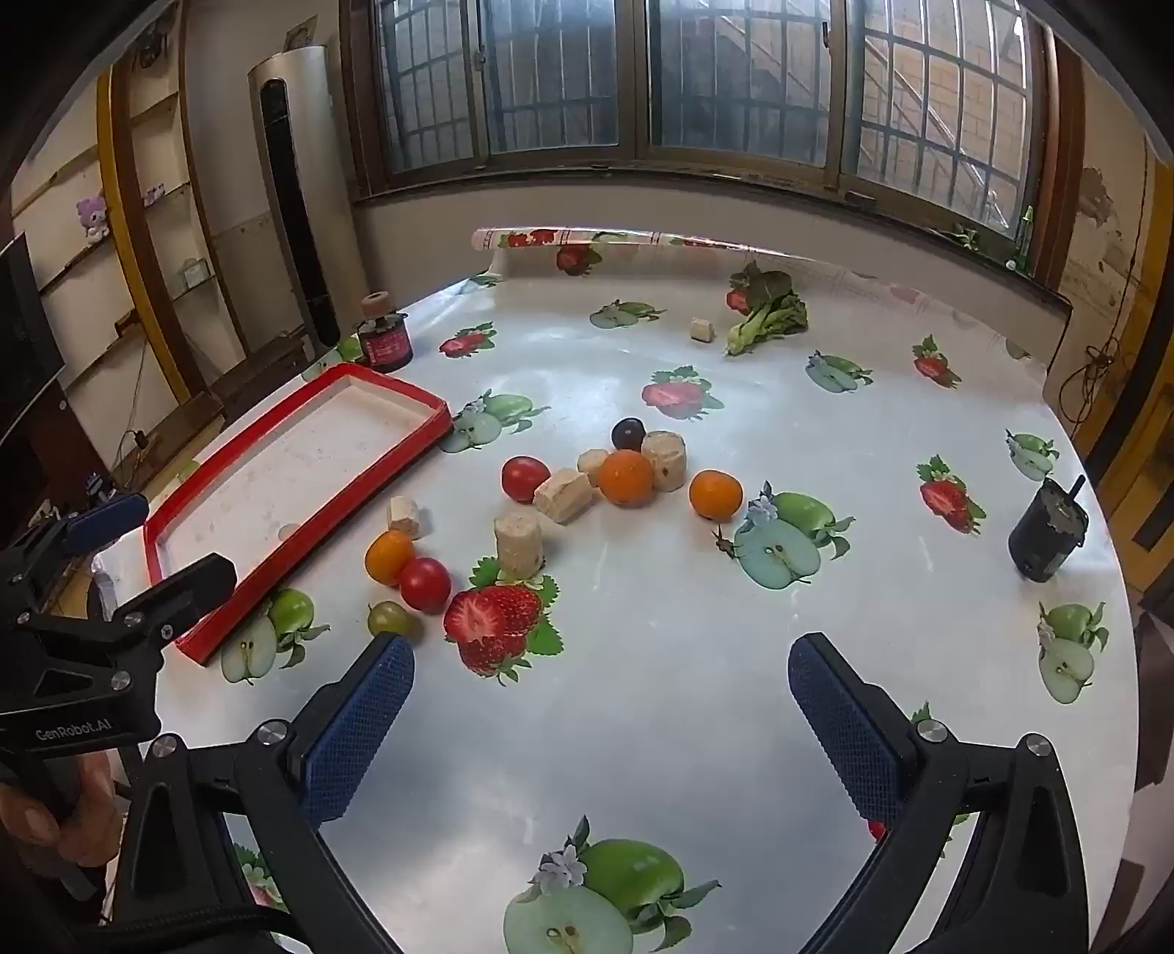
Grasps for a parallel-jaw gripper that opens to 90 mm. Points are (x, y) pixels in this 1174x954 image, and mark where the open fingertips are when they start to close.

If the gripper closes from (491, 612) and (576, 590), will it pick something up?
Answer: No

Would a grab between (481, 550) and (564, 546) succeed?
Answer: Yes

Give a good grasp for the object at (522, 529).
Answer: [[481, 566], [560, 544]]

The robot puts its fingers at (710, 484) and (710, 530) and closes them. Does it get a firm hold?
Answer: Yes

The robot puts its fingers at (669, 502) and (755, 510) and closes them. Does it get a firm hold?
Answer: Yes

